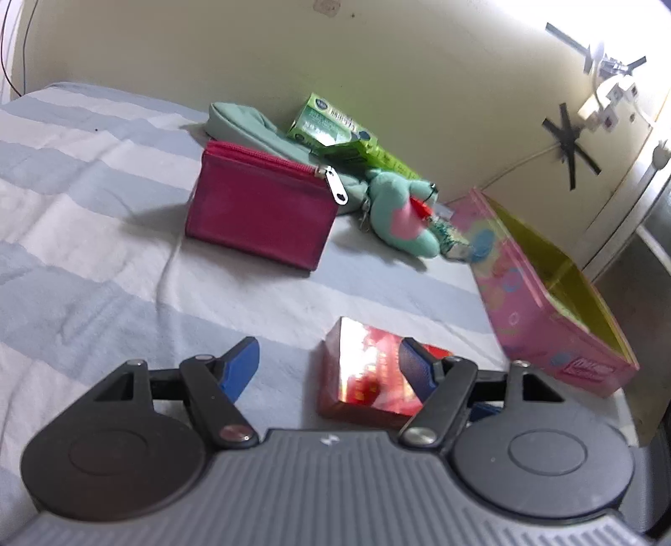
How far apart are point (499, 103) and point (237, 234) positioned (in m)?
0.455

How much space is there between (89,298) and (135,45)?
15.42 inches

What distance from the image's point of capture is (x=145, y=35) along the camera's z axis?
282 millimetres

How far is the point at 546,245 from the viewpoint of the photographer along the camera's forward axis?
497mm

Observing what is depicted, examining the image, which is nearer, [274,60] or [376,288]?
[376,288]

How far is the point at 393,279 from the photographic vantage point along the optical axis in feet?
0.883

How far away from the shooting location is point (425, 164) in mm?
469

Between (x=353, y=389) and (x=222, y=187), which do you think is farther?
(x=222, y=187)

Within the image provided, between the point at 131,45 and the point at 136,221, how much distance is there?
331 millimetres

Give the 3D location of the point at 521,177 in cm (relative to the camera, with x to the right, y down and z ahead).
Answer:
(36.0, -17.7, 48.8)

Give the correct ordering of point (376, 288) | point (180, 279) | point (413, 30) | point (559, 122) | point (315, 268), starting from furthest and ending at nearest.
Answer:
1. point (559, 122)
2. point (413, 30)
3. point (376, 288)
4. point (315, 268)
5. point (180, 279)

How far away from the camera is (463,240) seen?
36.5cm

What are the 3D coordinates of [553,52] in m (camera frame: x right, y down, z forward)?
(0.371, -0.363, 0.318)

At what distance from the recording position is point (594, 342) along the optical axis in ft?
0.756

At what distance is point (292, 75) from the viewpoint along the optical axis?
1.187 feet

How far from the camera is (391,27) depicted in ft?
1.050

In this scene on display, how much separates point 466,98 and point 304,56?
9.70 inches
